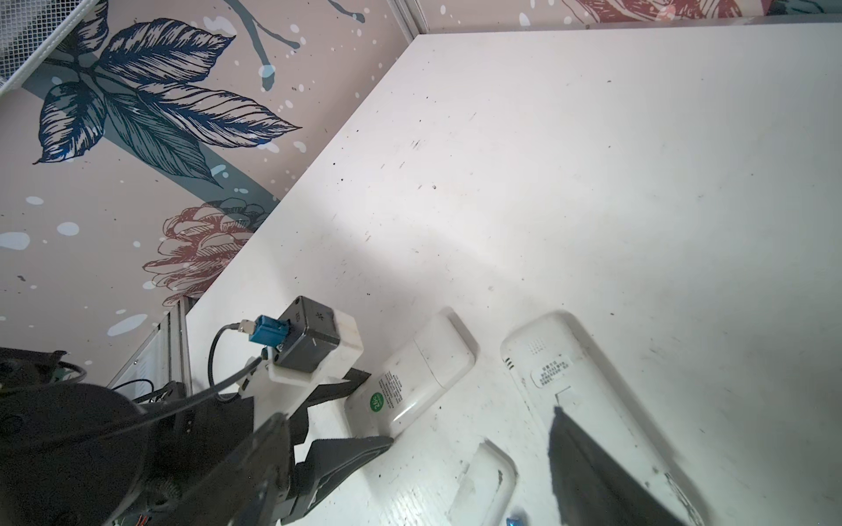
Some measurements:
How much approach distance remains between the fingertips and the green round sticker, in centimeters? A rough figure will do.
12 centimeters forward.
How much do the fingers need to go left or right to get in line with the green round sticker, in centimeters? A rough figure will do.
I'd say 4 centimeters left.
